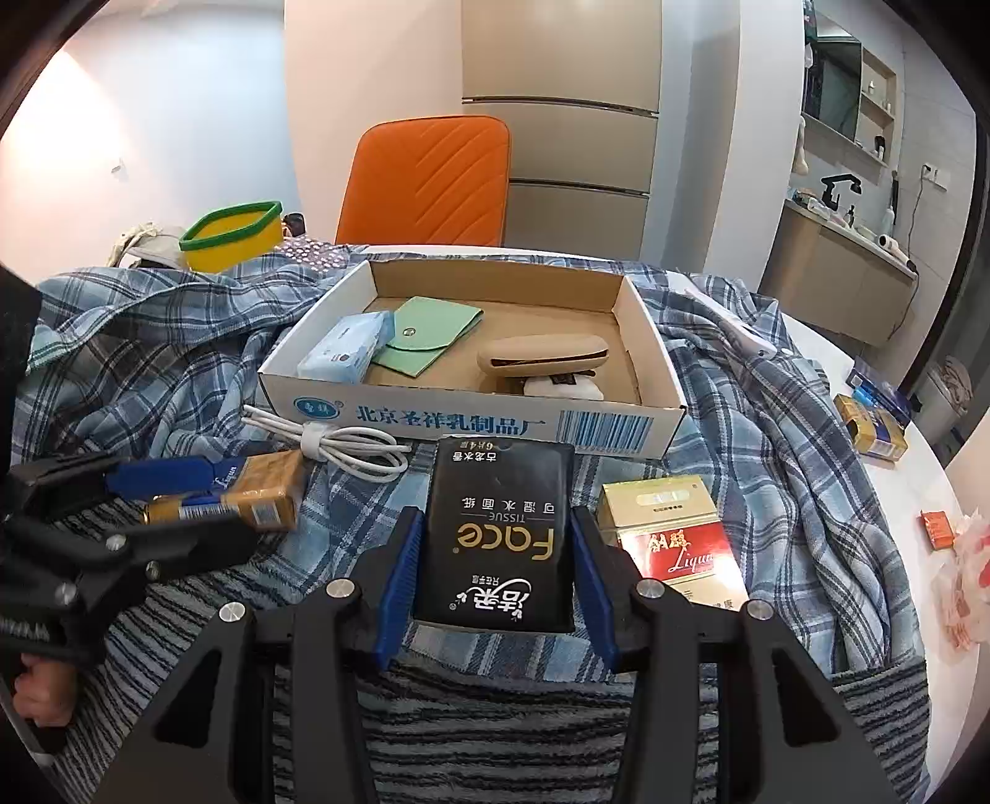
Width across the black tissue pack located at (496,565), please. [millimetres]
approx. 42 millimetres
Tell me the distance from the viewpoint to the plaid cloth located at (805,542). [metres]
approx. 0.16 metres
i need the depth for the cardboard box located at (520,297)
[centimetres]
approx. 33 centimetres
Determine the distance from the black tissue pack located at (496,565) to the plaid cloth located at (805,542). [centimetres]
approx. 19 centimetres
